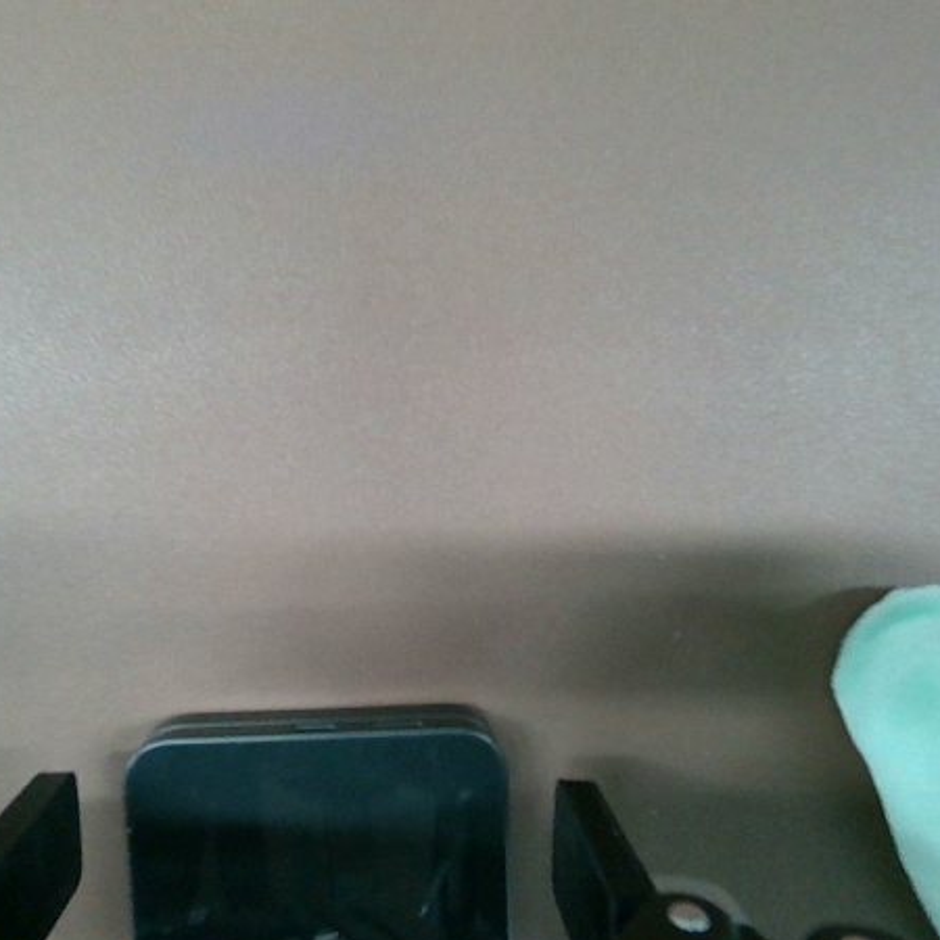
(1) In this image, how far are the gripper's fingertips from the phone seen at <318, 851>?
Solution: Looks like 1.1 cm.
